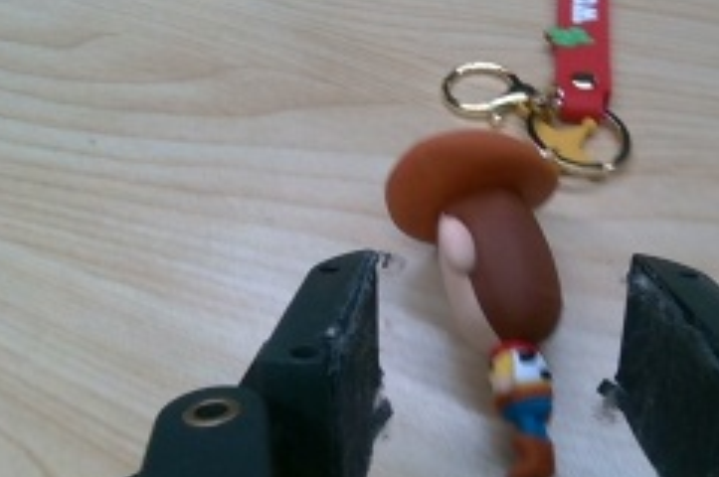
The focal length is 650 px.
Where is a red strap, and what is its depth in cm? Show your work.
Position in the image: (580, 34)
Edges: (559, 23), (607, 23)
Apparent span = 607 − 559 = 48 px
True span ≈ 1.5 cm
Distance from the camera = focal length × true span ÷ apparent span = 650 × 1.5 ÷ 48 = 20.3 cm
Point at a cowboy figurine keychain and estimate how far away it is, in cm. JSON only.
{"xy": [469, 183], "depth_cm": 13.2}
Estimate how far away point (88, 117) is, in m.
0.20
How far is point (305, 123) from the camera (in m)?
0.19
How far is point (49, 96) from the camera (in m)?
0.20
